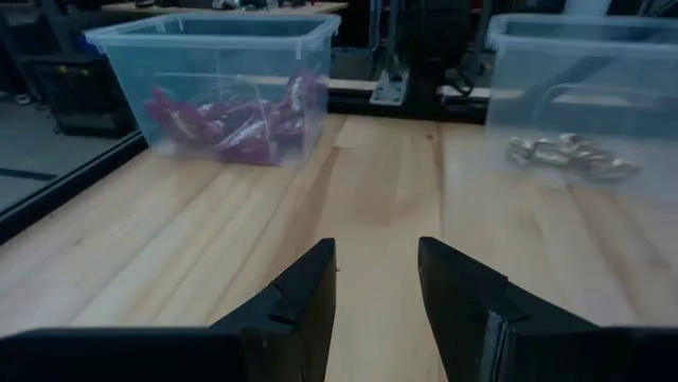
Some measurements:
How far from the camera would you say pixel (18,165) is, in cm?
212.1 centimetres
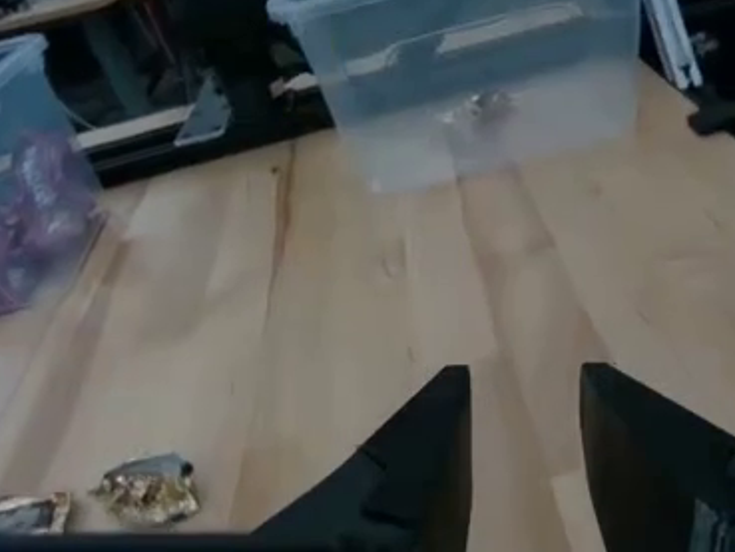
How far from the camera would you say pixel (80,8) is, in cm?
232.8 centimetres
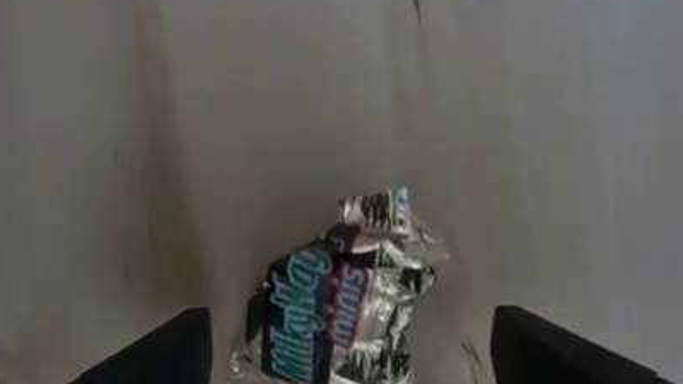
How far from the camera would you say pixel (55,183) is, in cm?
10.3 centimetres
